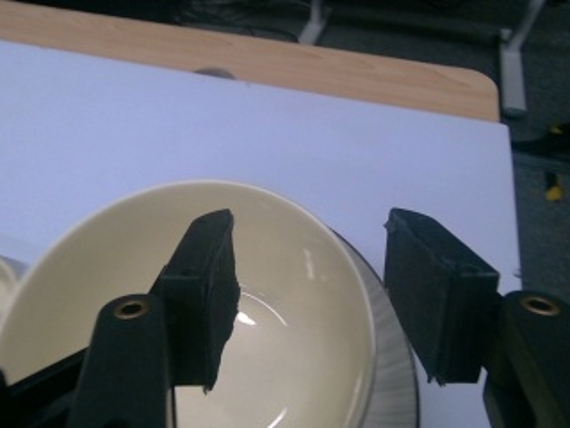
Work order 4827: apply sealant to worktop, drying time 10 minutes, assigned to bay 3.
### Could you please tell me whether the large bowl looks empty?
Yes, the large bowl looks empty.

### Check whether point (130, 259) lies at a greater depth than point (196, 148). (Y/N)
N

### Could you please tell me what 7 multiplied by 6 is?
It is 42.

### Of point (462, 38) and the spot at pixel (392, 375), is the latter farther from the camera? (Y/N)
N

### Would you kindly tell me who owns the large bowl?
I'm sorry, but the photo can't show who owns the bowl.

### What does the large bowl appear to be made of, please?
Glazed ceramic, it seems.

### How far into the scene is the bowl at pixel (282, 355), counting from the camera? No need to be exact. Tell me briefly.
Close to 0.18 metres.

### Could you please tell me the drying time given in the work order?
The drying time given is 10 minutes.

